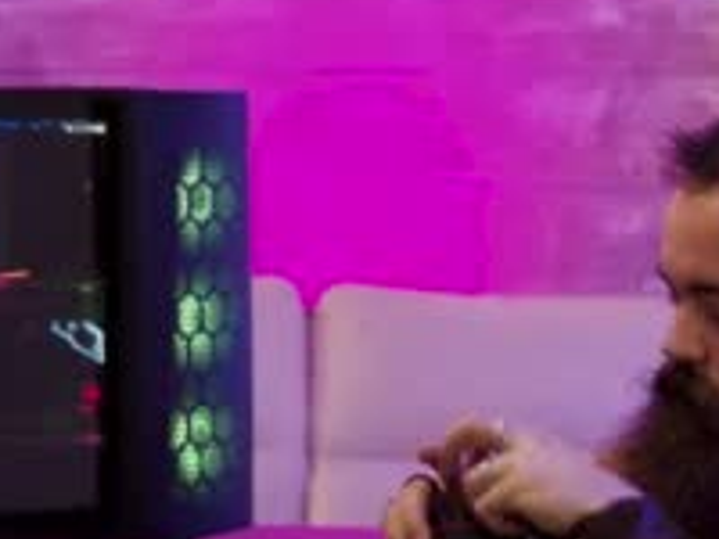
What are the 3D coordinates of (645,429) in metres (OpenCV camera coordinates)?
(0.22, 0.12, 2.09)

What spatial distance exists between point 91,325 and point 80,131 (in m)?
0.21

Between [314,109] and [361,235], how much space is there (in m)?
0.28

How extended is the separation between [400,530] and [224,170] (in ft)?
3.02

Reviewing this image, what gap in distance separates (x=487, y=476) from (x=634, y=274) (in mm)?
3959

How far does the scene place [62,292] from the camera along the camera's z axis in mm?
2877

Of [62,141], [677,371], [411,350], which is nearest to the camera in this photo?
[677,371]

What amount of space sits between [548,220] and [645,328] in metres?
1.05

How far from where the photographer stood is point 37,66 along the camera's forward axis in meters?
5.67

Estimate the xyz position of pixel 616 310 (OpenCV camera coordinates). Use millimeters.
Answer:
(445, 71, 4716)

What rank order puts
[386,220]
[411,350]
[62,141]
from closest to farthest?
[62,141] < [411,350] < [386,220]

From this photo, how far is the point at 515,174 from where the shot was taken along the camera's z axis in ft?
18.7

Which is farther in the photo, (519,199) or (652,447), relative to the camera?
(519,199)

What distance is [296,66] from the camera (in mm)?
5662

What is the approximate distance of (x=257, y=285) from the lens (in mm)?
4920

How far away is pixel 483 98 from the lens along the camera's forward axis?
5.67 metres

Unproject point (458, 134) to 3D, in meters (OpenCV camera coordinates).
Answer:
(0.21, -0.28, 5.66)

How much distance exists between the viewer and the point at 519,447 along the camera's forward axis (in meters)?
1.79

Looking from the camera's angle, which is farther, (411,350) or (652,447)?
(411,350)

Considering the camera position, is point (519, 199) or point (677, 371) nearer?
point (677, 371)

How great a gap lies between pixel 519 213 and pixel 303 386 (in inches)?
39.2

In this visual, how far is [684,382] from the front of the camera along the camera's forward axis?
206 cm

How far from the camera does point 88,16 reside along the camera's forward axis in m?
5.67
